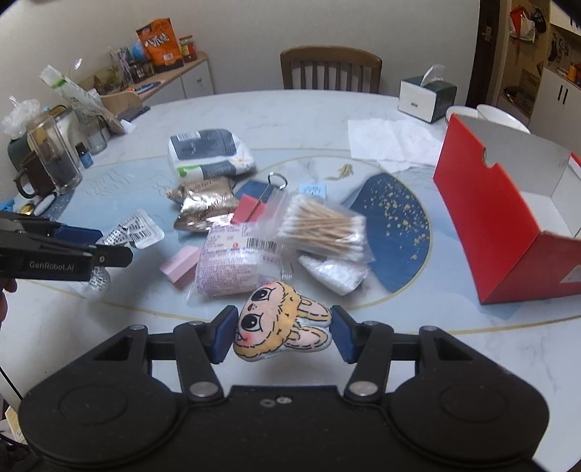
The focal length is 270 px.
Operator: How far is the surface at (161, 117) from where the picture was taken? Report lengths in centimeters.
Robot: 58.4 cm
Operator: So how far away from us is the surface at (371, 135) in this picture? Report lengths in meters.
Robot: 0.419 m
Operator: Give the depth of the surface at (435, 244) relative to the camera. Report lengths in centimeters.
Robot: 27.1 cm
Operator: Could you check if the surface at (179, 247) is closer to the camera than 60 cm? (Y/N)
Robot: Y
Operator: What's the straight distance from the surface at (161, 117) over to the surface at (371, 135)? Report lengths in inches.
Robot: 20.2 in
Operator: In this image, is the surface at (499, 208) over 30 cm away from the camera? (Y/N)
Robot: N
